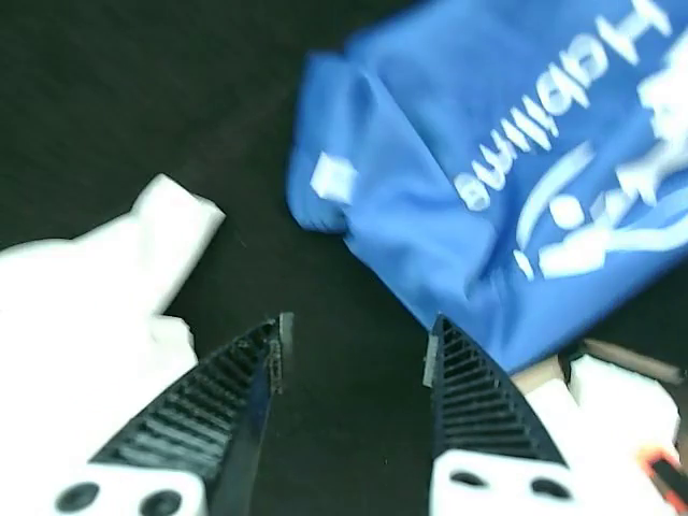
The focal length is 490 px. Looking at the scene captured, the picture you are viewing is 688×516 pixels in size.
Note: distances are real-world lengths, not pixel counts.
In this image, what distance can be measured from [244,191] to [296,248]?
3.7 cm

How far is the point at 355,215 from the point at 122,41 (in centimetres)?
13.3

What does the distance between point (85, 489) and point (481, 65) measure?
19.7 centimetres

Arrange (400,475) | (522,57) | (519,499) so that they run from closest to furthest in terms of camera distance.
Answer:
1. (519,499)
2. (522,57)
3. (400,475)

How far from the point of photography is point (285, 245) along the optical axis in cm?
24.2

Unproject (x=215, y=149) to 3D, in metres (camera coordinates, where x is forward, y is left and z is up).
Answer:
(0.232, 0.055, 0.048)

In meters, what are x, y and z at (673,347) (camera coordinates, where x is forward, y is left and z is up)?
(0.231, -0.161, -0.045)

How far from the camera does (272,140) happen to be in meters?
0.23

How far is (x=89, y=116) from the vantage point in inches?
9.30

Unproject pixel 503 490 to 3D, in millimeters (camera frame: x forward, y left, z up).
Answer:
(73, -25, -35)

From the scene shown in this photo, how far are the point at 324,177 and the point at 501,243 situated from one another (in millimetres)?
84

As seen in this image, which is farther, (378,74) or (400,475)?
(400,475)

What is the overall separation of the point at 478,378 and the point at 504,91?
14.3 centimetres

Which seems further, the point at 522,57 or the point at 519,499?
the point at 522,57

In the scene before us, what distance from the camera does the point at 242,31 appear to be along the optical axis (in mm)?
214

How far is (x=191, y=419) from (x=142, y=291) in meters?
0.17

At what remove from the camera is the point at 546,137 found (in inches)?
8.11

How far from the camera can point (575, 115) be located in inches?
7.92

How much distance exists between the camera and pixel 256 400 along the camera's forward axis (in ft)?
0.35

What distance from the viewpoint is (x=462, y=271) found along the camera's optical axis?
0.21 metres

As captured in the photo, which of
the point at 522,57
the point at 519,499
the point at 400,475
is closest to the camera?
the point at 519,499

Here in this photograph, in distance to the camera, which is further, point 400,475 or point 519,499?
point 400,475

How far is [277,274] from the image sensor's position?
0.25 m
